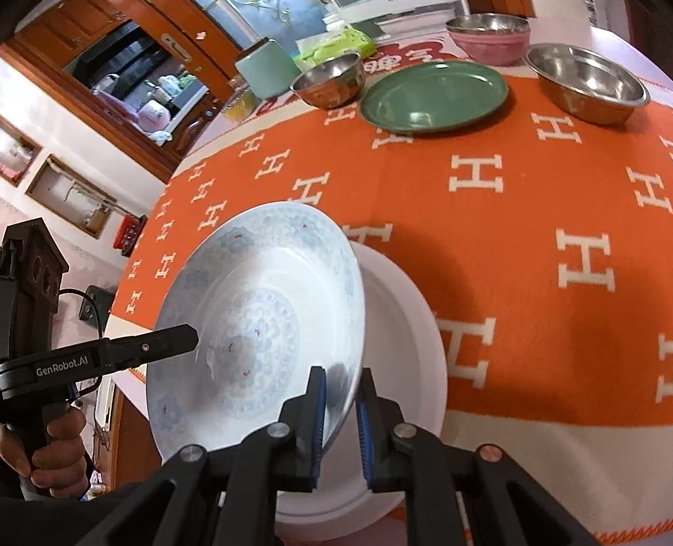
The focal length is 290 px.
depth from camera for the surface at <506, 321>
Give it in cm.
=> 14.8
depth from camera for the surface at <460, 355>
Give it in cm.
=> 15.3
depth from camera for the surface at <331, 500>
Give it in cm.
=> 13.0
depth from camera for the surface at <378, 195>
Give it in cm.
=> 24.4
